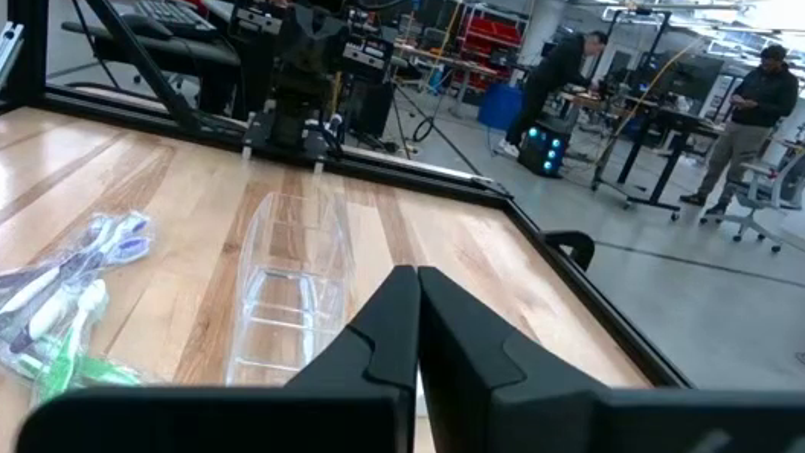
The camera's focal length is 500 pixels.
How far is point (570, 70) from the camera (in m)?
4.661
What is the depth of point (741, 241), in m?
4.695
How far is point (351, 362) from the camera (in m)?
0.065
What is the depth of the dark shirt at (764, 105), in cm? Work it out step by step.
True span ≈ 47.9 cm
Edge pixels: (763, 125), (767, 73)
Span in pixels = √((767 − 763)² + (125 − 73)²) = 52 px
Depth = focal length × true span ÷ span in pixels = 500 × 47.9 ÷ 52 = 460.6 cm
